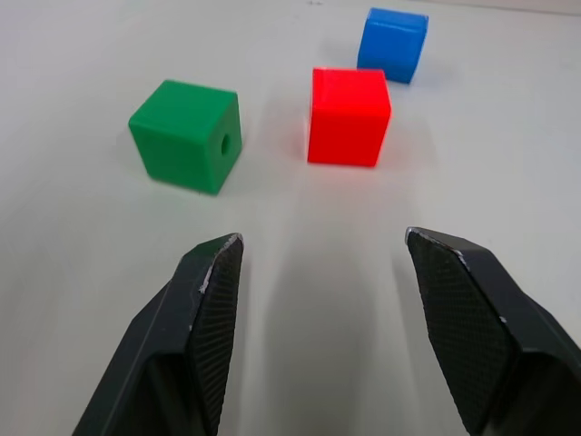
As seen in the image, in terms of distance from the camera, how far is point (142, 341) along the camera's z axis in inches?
2.38

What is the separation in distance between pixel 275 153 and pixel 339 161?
0.089ft

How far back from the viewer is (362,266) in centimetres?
11.6

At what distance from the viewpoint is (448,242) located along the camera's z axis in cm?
8.3

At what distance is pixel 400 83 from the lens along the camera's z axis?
0.628 feet

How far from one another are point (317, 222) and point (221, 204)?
3.6cm

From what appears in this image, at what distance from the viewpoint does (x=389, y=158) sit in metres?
0.152

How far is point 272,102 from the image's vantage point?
175mm

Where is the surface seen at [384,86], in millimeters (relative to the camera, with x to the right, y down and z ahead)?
(37, -50, 139)

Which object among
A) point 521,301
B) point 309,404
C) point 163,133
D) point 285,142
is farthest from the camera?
point 285,142

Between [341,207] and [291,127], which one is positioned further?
[291,127]

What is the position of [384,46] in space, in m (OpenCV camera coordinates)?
(0.049, -0.088, 0.185)

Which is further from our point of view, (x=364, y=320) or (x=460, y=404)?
(x=364, y=320)

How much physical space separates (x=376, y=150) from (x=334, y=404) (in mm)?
94

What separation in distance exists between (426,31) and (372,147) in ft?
0.271

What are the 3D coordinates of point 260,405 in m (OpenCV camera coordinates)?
(-0.008, 0.048, 0.088)

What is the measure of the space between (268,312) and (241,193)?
0.049m

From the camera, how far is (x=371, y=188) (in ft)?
0.461

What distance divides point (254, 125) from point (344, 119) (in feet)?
0.155

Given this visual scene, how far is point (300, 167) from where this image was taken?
0.147m

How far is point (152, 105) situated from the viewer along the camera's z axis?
4.98 inches

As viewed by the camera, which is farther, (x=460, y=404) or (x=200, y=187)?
(x=200, y=187)

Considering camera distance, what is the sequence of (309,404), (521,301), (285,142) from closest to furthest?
(521,301)
(309,404)
(285,142)
